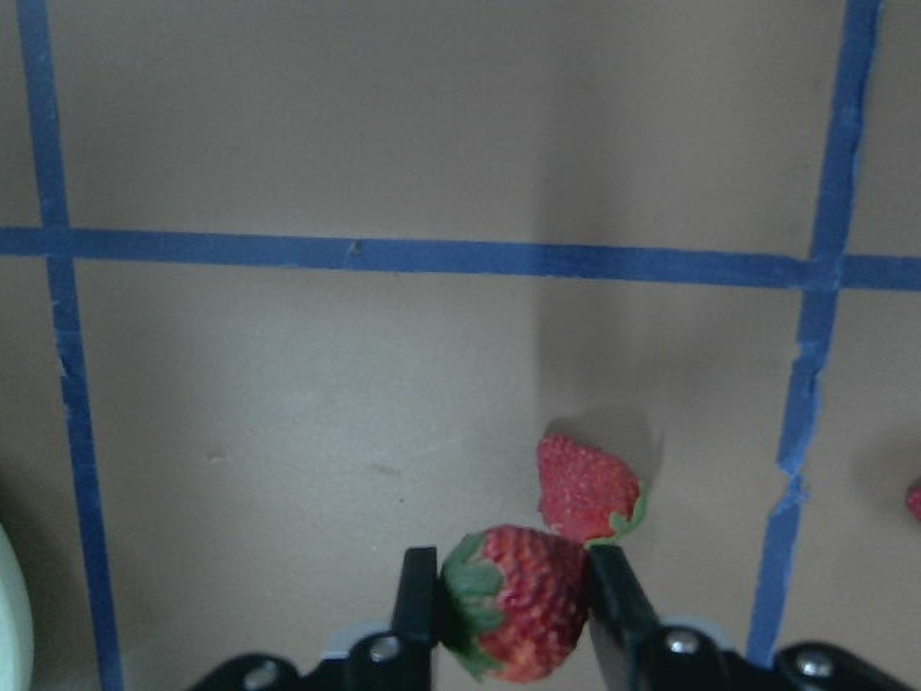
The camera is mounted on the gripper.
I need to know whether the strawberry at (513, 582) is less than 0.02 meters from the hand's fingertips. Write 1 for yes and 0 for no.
0
